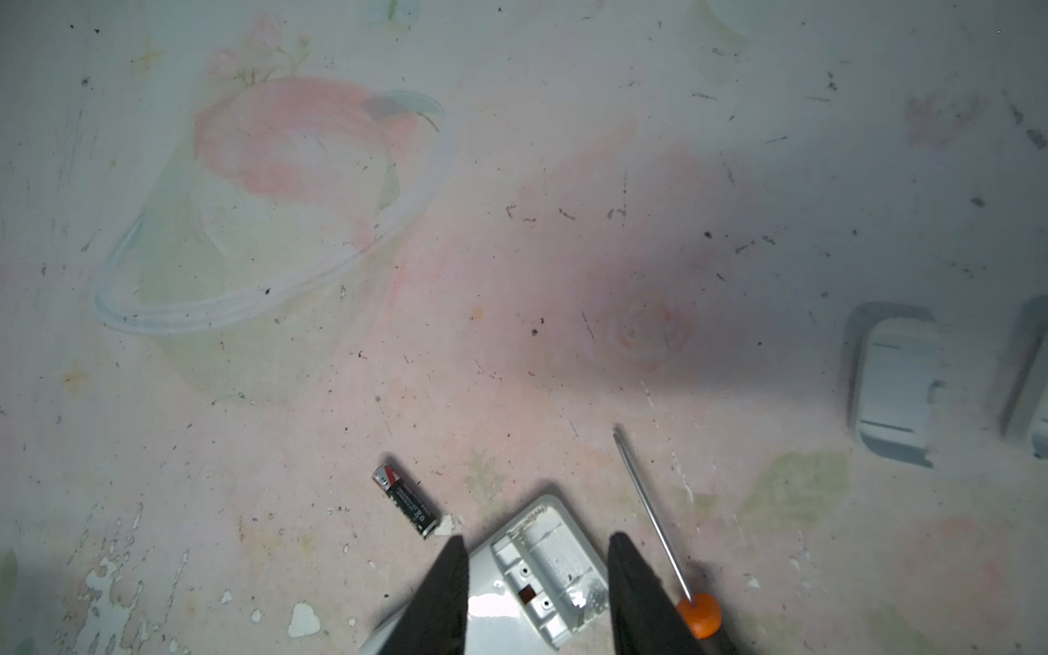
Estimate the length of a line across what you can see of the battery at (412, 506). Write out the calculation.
Physical size ≈ 4.1 cm
Edge pixels: (379, 467), (432, 529)
Size in pixels = √((432 − 379)² + (529 − 467)²) = 82 px
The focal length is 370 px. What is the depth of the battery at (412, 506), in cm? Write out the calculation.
Depth = focal length × physical size ÷ size in pixels = 370 × 4.1 ÷ 82 = 18.5 cm
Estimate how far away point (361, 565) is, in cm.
20.3
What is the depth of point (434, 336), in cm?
20.4
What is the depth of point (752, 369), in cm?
17.1
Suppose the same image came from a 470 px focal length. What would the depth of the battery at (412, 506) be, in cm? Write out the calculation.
Depth = focal length × physical size ÷ size in pixels = 470 × 4.1 ÷ 82 = 23.5 cm
